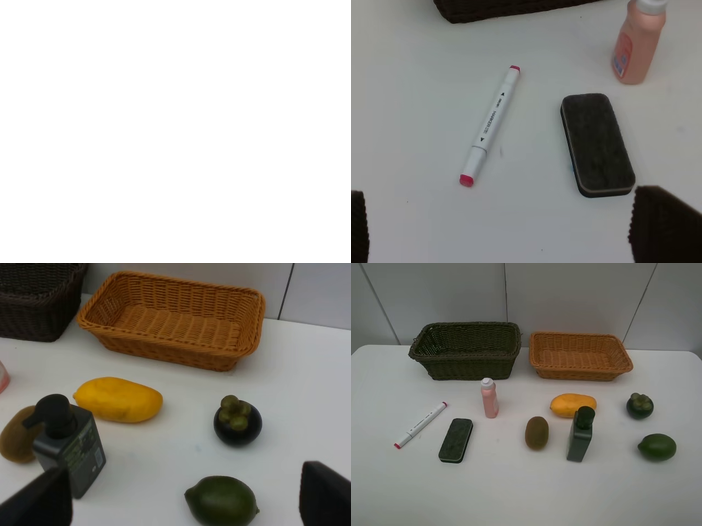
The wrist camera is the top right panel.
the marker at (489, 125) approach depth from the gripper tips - 0.302 meters
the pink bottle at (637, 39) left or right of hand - right
